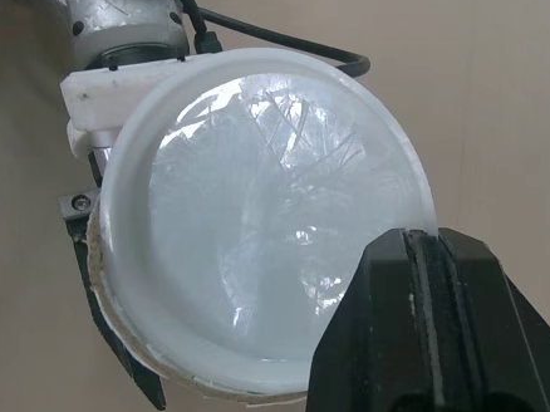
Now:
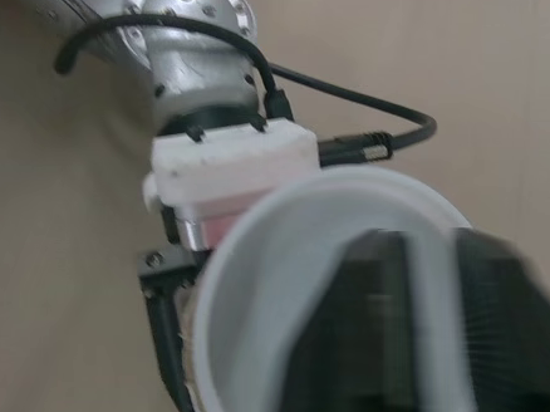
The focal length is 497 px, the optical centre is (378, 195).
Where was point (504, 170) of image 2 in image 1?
[450, 119]
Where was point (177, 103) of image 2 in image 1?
[98, 41]
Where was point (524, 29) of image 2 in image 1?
out of view
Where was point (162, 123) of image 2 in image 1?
[84, 63]
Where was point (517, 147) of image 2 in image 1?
[463, 97]
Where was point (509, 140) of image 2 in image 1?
[454, 90]
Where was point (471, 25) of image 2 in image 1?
out of view
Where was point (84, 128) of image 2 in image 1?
[6, 79]
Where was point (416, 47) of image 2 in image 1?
out of view
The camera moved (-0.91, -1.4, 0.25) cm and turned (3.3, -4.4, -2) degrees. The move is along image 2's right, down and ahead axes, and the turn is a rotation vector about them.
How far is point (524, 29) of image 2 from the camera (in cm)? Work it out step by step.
Match in image 1: out of view, so can't triangulate
Depth by eye ≈ 43.4 cm
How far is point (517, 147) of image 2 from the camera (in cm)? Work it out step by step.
Match in image 1: (463, 97)
Lens distortion: small
Corrected for the turn = (463, 97) rotated by (-3.3, 4.4, 2) degrees = (505, 129)
Parallax in y = 129 - 147 = -18 px
Pixels from centre = 129 - 195 = -66 px
Depth = (focal length * move down - pixels from centre * move ahead) / parallax = (497 * (-1.4) - (-66) * 0.25) / (-18) = (-695.8 - (-16.5)) / (-18) = -679.3 / (-18) = 37.7 cm
